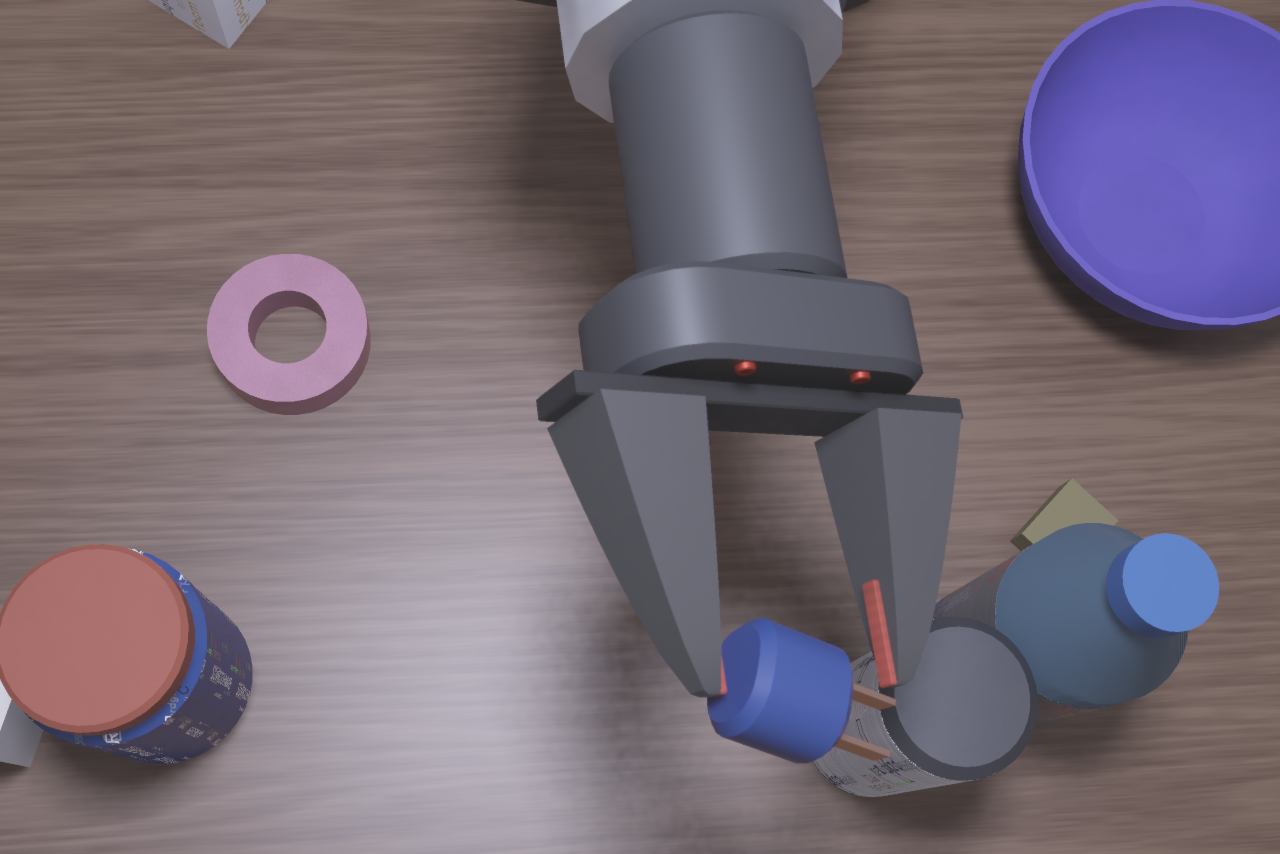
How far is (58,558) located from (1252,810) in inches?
18.68

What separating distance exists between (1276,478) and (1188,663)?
3.74 inches

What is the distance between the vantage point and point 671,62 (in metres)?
0.38

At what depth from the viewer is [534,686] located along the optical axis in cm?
60.8

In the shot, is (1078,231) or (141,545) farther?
(1078,231)

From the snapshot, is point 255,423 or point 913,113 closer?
point 255,423

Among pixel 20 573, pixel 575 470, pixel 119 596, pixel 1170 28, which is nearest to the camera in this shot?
pixel 575 470

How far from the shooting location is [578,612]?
2.026ft

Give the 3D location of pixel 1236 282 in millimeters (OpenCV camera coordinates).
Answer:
(265, -64, 669)

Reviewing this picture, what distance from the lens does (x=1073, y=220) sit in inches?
26.86

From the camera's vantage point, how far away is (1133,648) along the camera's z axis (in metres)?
0.47

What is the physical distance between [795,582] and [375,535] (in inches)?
6.91

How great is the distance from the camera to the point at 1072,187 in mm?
687

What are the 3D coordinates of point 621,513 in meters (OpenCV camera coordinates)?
(-0.004, 0.019, 0.339)

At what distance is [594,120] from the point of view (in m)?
0.68

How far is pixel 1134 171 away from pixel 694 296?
16.52 inches

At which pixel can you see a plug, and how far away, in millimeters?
(789, 694), 334 millimeters

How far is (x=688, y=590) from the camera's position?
0.34m
